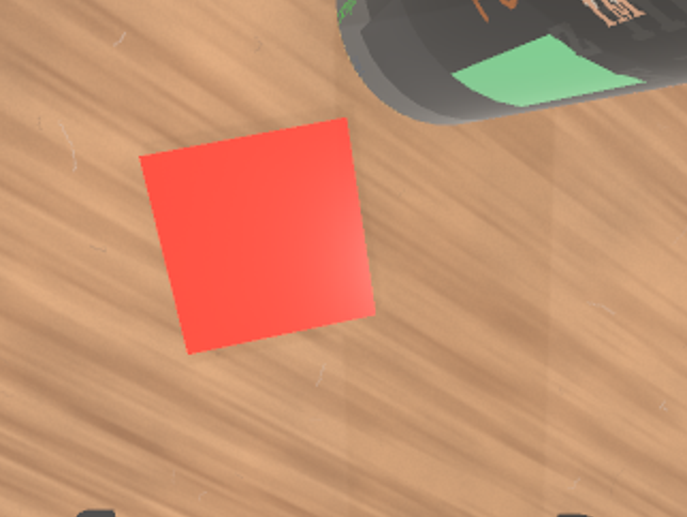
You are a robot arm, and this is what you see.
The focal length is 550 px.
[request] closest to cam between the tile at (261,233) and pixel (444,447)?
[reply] The tile at (261,233) sits closer.
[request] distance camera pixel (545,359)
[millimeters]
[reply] Around 192 mm.
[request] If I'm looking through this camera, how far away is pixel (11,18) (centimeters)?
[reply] I'd say 14.2 cm.
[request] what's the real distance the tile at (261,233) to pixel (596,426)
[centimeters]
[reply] I get 13.7 cm.
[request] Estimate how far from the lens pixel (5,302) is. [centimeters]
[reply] The depth is 15.1 cm.
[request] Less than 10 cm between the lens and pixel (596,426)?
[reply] No.
